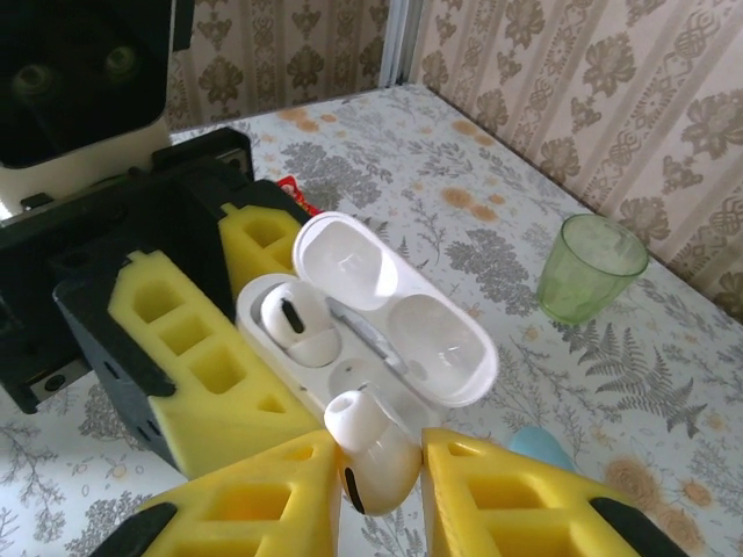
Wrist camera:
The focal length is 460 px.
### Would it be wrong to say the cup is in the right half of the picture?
no

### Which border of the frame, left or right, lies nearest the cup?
right

